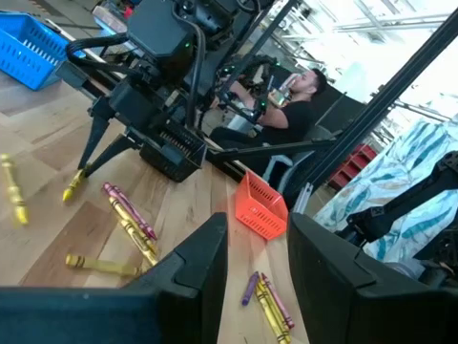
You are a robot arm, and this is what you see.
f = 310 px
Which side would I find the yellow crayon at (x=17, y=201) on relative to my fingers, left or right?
left
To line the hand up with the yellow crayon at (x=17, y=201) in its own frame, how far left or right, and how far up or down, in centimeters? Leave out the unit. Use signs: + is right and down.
[-21.9, 7.0]
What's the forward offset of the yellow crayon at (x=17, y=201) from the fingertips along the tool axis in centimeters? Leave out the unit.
17.1
